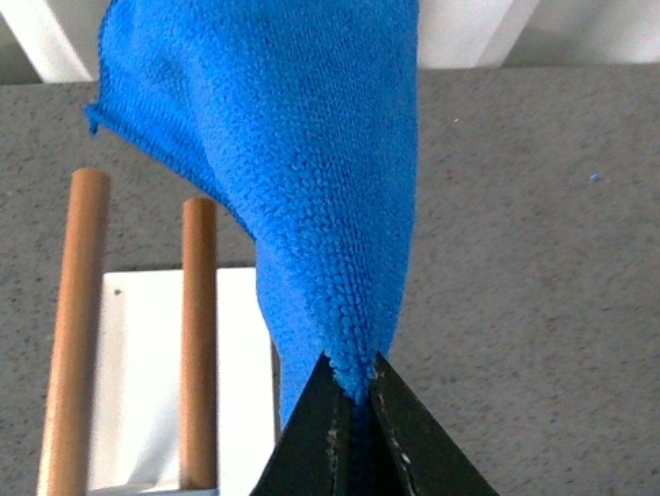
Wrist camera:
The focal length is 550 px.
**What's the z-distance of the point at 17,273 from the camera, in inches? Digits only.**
13.1

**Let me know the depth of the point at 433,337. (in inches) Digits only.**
13.5

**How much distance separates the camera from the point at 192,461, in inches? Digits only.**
7.5

